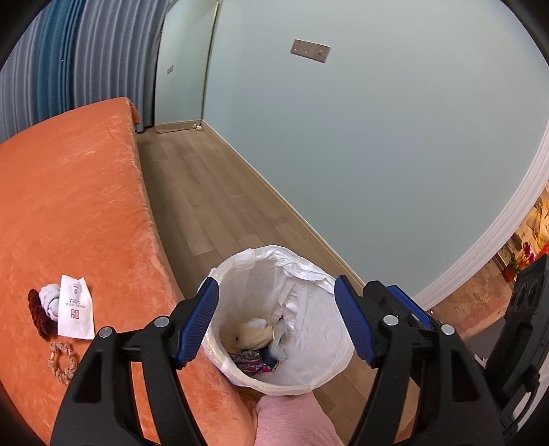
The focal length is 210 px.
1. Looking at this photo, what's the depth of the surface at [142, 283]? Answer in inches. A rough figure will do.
12
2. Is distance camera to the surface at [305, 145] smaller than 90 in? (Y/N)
Y
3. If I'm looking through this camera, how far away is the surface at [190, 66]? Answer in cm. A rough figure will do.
145
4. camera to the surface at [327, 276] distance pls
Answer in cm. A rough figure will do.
37
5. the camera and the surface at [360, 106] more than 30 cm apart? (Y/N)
Y
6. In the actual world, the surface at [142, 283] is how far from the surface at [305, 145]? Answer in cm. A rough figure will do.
96
